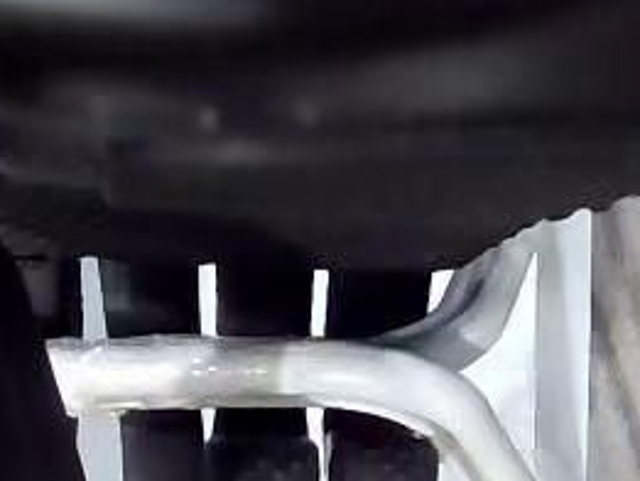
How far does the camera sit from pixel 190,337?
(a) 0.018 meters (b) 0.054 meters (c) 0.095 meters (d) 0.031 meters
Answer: (c) 0.095 meters
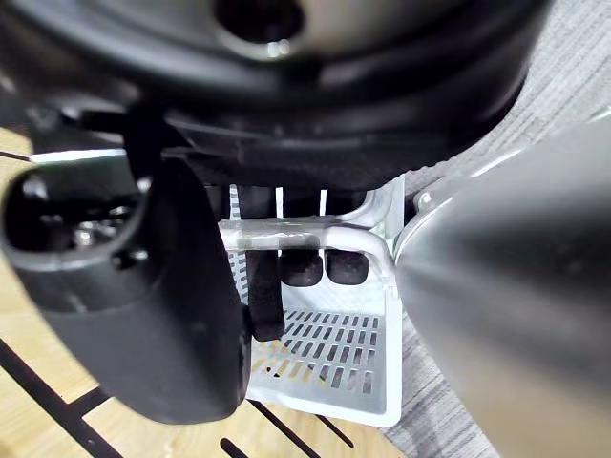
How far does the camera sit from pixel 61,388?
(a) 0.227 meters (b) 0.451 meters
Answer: (a) 0.227 meters
